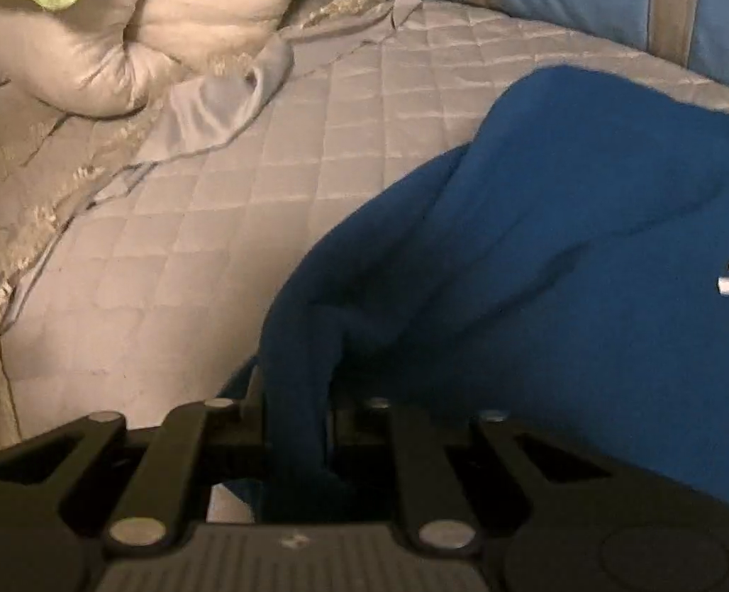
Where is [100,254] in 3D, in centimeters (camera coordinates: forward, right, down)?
(32.7, -17.9, -2.7)

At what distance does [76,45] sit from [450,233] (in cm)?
39.3

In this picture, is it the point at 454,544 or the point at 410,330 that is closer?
the point at 454,544

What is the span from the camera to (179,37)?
447 millimetres

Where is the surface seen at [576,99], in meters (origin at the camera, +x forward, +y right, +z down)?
(0.220, 0.101, -0.088)

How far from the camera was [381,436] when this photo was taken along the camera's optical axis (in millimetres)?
94

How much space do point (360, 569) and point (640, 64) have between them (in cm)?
45.0

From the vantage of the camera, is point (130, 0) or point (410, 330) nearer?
point (410, 330)

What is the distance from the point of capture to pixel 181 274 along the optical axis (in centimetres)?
30.0

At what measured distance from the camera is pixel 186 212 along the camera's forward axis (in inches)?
13.37

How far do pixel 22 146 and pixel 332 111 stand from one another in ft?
1.130

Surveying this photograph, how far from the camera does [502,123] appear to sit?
21.4cm

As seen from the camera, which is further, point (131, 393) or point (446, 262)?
point (131, 393)

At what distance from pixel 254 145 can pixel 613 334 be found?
30.3 centimetres

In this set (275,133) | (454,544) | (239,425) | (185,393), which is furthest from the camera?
(275,133)

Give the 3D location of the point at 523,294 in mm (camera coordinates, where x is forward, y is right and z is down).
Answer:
(171, 53, 0)

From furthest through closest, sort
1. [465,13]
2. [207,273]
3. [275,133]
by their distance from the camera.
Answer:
[465,13], [275,133], [207,273]

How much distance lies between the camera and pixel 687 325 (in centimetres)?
15.3

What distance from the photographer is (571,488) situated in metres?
0.065

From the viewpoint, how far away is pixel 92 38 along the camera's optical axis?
386 millimetres

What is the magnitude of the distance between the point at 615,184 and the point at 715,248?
4.9 centimetres

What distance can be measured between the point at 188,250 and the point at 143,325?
5.9 cm

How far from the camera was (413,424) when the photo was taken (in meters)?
0.090
